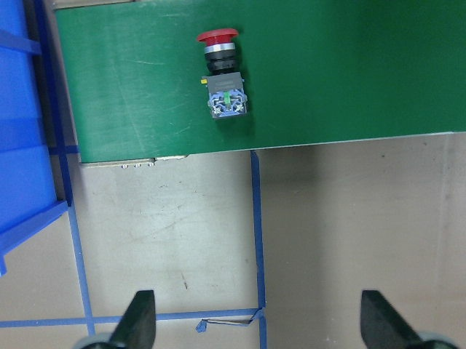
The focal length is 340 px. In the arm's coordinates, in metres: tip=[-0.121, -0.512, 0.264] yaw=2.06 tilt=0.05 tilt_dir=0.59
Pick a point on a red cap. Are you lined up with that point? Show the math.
Red cap: at (215, 36)
Where the gripper would land: (245, 187)
Gap right in the picture ≈ -0.028 m
Gap up in the picture ≈ 0.161 m
Picture right, in the arm's axes = (cos(yaw), sin(yaw)) = (cos(2.06), sin(2.06)) = (-0.470, 0.883)
Picture up, in the arm's axes = (-sin(yaw), cos(yaw)) = (-0.883, -0.470)
Move = gap right × picture right + gap up × picture up = -0.028 × (-0.470, 0.883) + 0.161 × (-0.883, -0.470) = (-0.129, -0.100) m
New position = tip + move = (-0.121, -0.512) + (-0.129, -0.100) = (-0.250, -0.612) m
Distance to move = √((-0.129)² + (-0.100)²) = 0.163 m
Lined up (within 0.02 m)? 0.163 ≥ 0.02, so no
